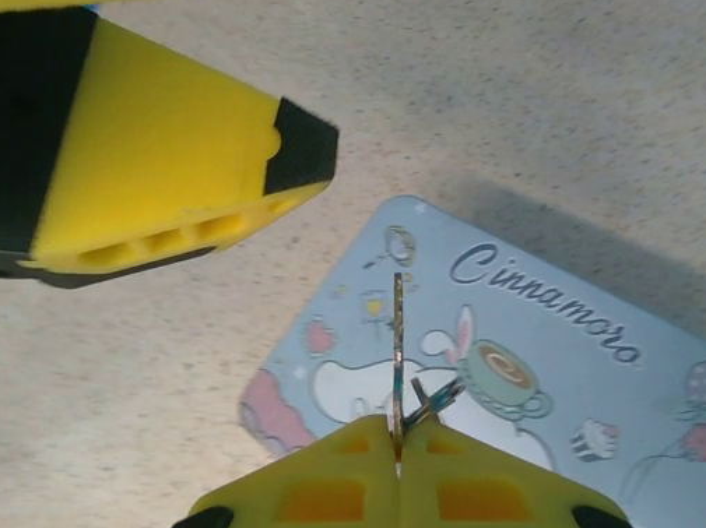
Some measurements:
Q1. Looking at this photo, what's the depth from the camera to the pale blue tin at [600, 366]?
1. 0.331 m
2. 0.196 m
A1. 2

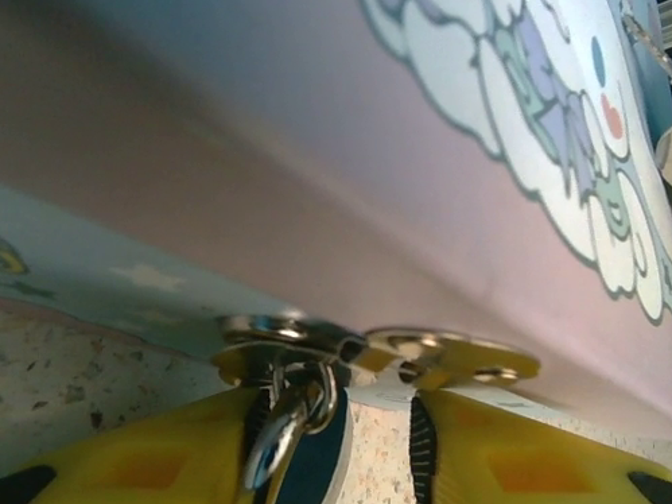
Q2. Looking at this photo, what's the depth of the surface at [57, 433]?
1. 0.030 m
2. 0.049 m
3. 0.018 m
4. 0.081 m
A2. 4

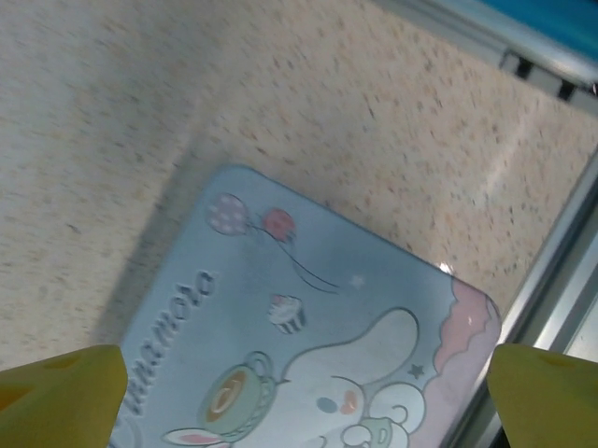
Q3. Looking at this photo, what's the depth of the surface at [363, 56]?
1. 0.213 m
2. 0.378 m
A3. 1

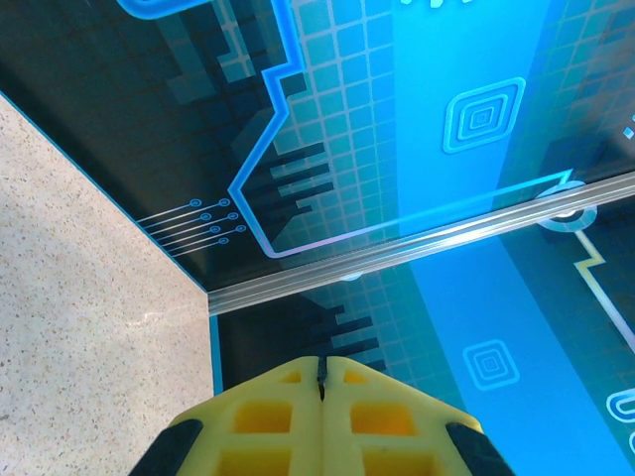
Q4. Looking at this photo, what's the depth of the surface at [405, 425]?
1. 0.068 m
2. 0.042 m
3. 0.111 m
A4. 1

